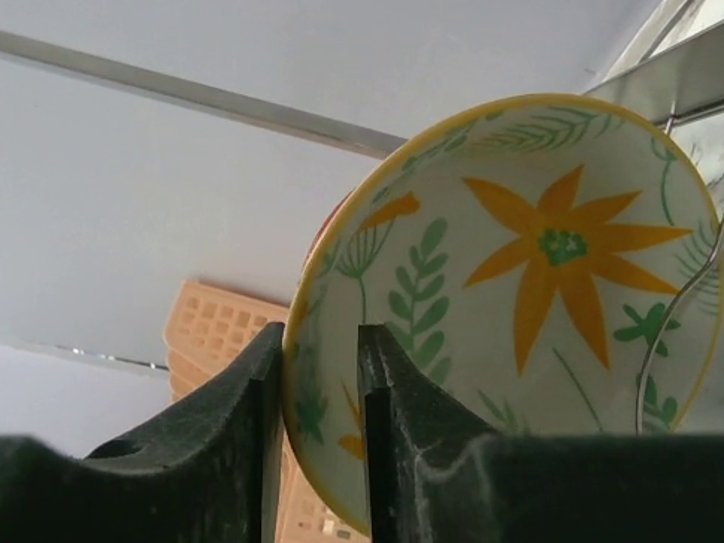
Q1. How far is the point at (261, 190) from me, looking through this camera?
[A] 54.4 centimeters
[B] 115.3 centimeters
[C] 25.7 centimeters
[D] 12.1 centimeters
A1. A

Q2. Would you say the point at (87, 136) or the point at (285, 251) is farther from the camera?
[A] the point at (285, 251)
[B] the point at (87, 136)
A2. A

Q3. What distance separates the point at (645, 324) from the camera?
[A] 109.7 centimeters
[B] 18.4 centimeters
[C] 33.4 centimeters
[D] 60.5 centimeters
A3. B

